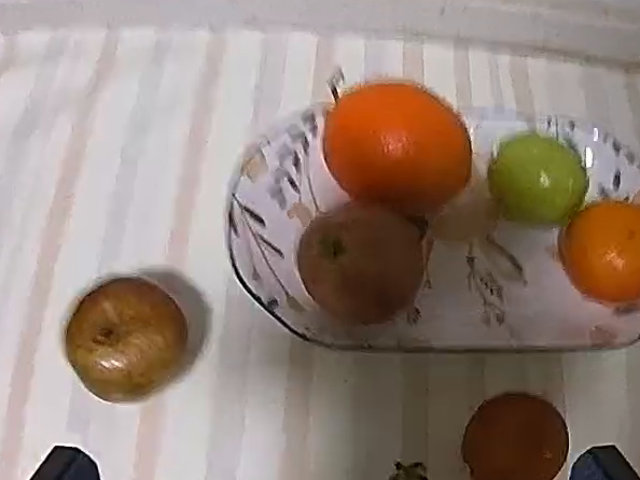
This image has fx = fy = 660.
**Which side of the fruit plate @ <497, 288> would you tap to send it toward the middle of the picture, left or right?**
right

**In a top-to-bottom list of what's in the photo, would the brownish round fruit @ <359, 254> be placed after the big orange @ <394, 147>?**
yes

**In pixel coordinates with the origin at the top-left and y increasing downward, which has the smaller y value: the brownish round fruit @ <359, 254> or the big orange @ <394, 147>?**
the big orange

